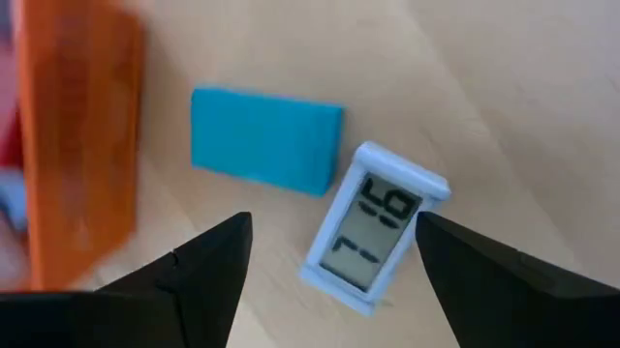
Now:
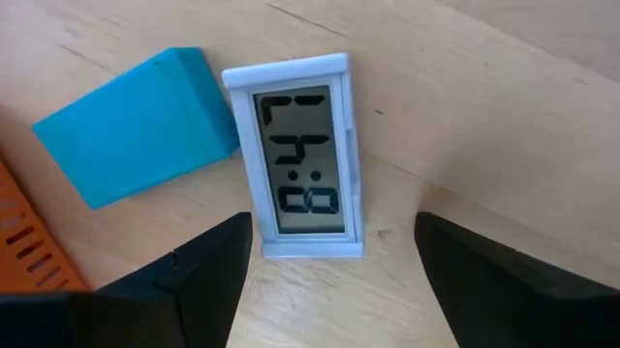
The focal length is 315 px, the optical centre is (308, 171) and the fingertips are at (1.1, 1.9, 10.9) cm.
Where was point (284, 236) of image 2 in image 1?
[320, 268]
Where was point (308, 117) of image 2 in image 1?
[394, 206]
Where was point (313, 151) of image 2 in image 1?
[381, 229]
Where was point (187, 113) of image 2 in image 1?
[314, 154]
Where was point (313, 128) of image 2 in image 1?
[392, 215]
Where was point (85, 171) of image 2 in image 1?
[210, 140]
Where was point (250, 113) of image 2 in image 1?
[358, 181]
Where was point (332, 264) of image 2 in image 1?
[337, 304]
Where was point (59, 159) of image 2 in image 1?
[198, 120]
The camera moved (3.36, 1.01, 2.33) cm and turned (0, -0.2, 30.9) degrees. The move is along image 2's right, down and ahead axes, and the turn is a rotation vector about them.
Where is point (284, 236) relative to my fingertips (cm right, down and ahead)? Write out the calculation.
Match in image 1: (320, 268)
Lens distortion: small
Corrected for the turn = (320, 268) rotated by (0, 0.2, -30.9) degrees = (369, 248)
Parallax in x = 369 - 284 = 85 px
Pixels from centre = 369 - 308 = 61 px
Depth = (focal length * move right - pixels from centre * move ahead) / parallax = (315 * 3.36 - 61 * 2.33) / 85 = (1058.4 - 142.13) / 85 = 916.27 / 85 = 10.8 cm
Right of the camera = (x - centre x) * depth / focal length = (284 - 308) * 10.8 / 315 = -0.8 cm
Down from the camera = (y - centre y) * depth / focal length = (236 - 171) * 10.8 / 315 = 2.2 cm
From the fingertips = (right, down, depth) - fingertips = (-0.8, 2.2, 10.8) - (1.1, 1.9, 10.9) = (-1.9, 0.3, -0.1) cm
Would closing now pinch that exact spot? yes
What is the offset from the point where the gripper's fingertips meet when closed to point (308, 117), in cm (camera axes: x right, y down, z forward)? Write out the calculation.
Match in image 1: (394, 206)
Lens distortion: small
Corrected for the turn = (394, 206) rotated by (0, 0.2, -30.9) degrees = (401, 157)
Parallax in x = 401 - 308 = 93 px
Pixels from centre = 401 - 308 = 93 px
Depth = (focal length * move right - pixels from centre * move ahead) / parallax = (315 * 3.36 - 93 * 2.33) / 93 = (1058.4 - 216.69) / 93 = 841.71 / 93 = 9.1 cm
Right of the camera = (x - centre x) * depth / focal length = (308 - 308) * 9.1 / 315 = 0.0 cm
Down from the camera = (y - centre y) * depth / focal length = (117 - 171) * 9.1 / 315 = -1.6 cm
From the fingertips = (right, down, depth) - fingertips = (0.0, -1.6, 9.1) - (1.1, 1.9, 10.9) = (-1.1, -3.5, -1.8) cm
Would closing now pinch that exact spot? no
